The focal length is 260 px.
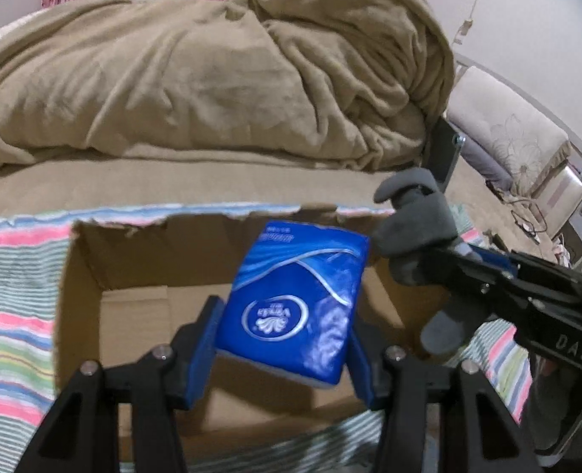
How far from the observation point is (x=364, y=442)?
0.450 ft

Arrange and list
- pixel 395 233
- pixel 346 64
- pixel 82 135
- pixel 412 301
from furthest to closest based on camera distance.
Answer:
pixel 346 64 > pixel 82 135 > pixel 412 301 > pixel 395 233

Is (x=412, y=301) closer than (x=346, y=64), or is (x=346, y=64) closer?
(x=412, y=301)

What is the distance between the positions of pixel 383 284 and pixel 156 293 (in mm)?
202

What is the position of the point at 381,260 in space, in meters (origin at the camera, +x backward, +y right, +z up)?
(-0.245, 0.089, -0.023)

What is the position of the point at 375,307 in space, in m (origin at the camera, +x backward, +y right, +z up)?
(-0.223, 0.077, -0.064)

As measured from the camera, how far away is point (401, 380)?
0.06m

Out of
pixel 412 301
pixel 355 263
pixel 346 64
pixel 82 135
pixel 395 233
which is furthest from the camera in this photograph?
pixel 346 64

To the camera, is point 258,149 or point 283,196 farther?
point 258,149

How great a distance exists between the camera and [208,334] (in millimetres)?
87

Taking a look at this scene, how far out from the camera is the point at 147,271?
0.16m

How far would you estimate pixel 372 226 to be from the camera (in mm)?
209

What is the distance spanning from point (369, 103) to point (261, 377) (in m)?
0.44

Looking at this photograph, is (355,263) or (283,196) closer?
(355,263)

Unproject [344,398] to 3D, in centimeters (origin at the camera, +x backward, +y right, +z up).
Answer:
(-15.6, 4.0, -11.4)

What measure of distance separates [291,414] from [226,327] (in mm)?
95

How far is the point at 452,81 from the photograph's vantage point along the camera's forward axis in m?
0.40

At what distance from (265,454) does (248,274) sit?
0.12 m

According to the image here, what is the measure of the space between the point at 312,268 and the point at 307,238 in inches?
0.71

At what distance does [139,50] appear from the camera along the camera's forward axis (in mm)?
233

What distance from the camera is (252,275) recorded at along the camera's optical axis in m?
0.12

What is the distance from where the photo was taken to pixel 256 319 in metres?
0.10

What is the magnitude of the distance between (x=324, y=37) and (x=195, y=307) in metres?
0.43
